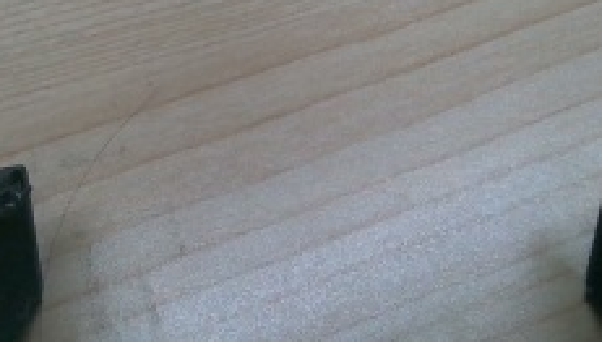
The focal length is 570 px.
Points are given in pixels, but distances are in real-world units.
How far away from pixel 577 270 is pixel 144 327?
84mm

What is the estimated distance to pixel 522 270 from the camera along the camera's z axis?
11.4cm

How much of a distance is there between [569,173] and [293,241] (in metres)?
0.06

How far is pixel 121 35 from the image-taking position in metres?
0.12

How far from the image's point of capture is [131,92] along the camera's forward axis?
11.9 centimetres

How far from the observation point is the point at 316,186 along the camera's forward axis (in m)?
0.12

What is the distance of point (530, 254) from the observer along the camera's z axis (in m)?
0.12

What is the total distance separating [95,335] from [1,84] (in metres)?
0.06

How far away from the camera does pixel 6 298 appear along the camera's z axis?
0.250ft

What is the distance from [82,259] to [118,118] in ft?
0.10

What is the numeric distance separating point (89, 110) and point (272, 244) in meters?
0.05

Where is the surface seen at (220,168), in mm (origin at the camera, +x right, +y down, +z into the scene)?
(-17, -1, 115)

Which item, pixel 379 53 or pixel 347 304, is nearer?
pixel 347 304

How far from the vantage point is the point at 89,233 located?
0.352 feet

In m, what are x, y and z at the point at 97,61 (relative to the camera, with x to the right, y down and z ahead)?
(-0.045, -0.024, 0.121)

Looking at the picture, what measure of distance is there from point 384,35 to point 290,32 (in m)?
0.02

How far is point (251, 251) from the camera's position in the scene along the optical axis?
0.11 meters

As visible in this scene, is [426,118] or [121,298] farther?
[426,118]

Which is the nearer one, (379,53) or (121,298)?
(121,298)

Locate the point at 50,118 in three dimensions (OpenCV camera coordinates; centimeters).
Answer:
(-5.3, -1.1, 11.5)

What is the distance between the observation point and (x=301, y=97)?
123mm
